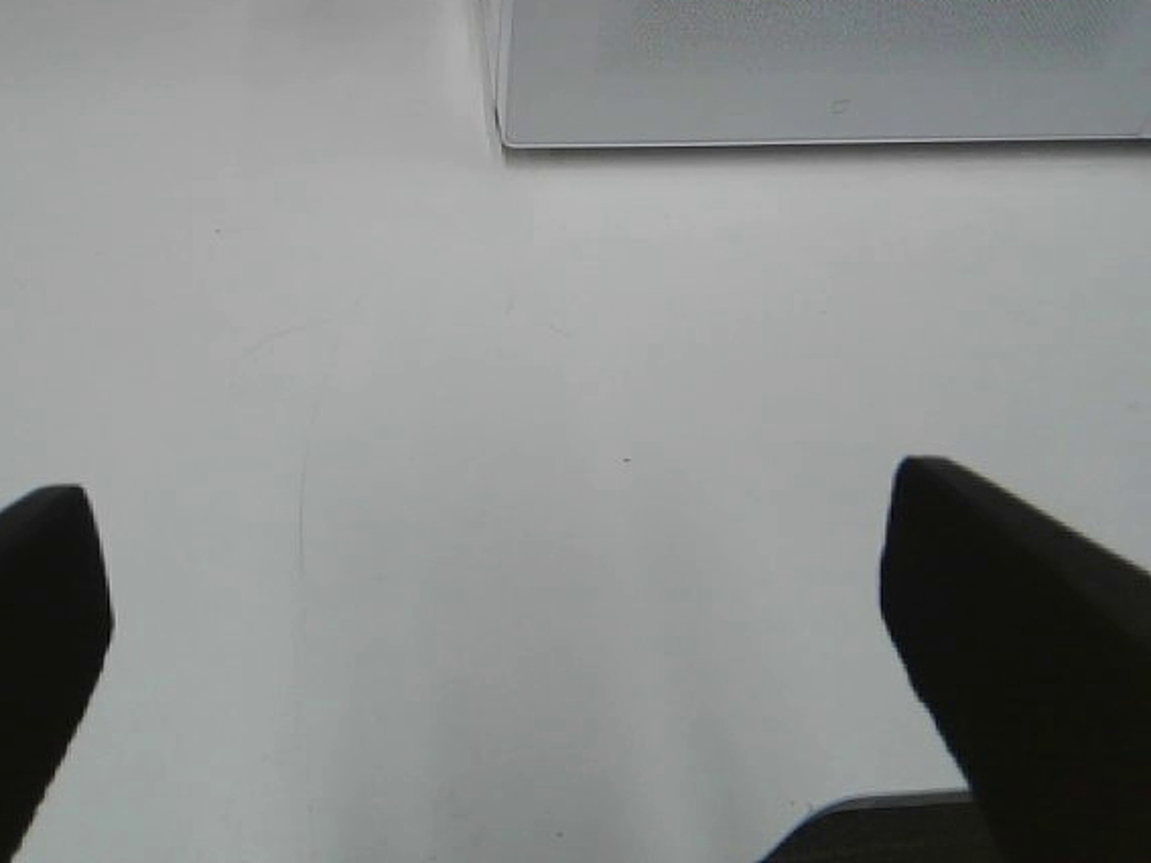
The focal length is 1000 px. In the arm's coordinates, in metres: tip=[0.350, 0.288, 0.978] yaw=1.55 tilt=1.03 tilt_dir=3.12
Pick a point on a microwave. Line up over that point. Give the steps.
Microwave: at (656, 15)
Spot straight below the gripper: below the picture
Error right in the picture ≈ 0.077 m
Error up in the picture ≈ 0.349 m
Picture right, in the arm's axes = (cos(yaw), sin(yaw)) = (cos(1.55), sin(1.55)) = (0.021, 1.000)
Picture up, in the arm's axes = (-sin(yaw), cos(yaw)) = (-1.000, 0.021)
Move = error right * picture right + error up * picture up = 0.077 * (0.021, 1.000) + 0.349 * (-1.000, 0.021) = (-0.347, 0.084) m
Goal = tip + move = (0.350, 0.288) + (-0.347, 0.084) = (0.003, 0.372) m
Length of the move = sqrt((-0.347)^2 + 0.084^2) = 0.357 m
Lined up to begin with (within 0.02 m)? 0.357 >= 0.02, so no
